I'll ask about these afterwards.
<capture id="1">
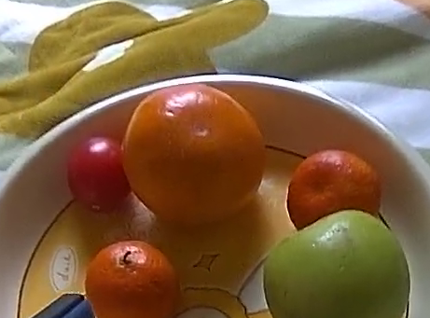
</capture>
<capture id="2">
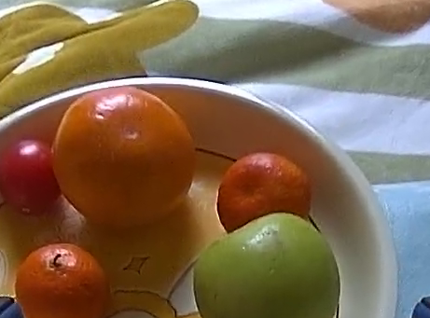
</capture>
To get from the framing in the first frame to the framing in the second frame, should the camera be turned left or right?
right
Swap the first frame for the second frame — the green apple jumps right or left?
left
